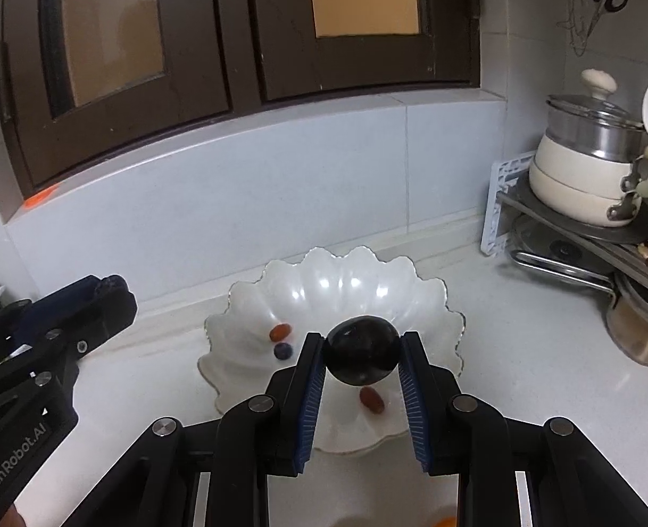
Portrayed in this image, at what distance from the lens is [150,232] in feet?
1.241

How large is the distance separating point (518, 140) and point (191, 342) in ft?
2.001

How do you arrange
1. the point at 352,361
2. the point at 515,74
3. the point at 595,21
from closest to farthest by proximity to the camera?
the point at 352,361 → the point at 595,21 → the point at 515,74

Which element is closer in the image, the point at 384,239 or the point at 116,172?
the point at 116,172

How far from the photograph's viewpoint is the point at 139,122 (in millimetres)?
358

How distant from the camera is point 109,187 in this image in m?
0.331

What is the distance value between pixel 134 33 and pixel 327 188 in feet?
1.152

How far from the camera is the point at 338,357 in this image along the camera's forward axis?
113 mm

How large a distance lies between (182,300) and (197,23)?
14.75 inches

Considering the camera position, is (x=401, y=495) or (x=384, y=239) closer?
(x=401, y=495)

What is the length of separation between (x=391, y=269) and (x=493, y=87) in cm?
34.9

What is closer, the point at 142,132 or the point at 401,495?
the point at 401,495

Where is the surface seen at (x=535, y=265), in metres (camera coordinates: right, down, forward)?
(0.270, 0.005, 0.359)

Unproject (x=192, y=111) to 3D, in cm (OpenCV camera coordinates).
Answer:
(-17.8, -19.5, 37.4)

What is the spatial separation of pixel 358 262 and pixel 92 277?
345 millimetres

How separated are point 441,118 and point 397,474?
1.433ft

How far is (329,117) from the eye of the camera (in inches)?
14.42

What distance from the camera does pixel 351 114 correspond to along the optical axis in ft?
1.215

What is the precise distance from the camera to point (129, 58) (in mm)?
316

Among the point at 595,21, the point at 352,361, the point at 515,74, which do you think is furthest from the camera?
the point at 515,74

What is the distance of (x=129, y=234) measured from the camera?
1.214 feet

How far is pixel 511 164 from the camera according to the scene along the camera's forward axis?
0.394 metres

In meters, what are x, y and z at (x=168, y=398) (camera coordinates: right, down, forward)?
(-0.202, 0.171, 0.360)
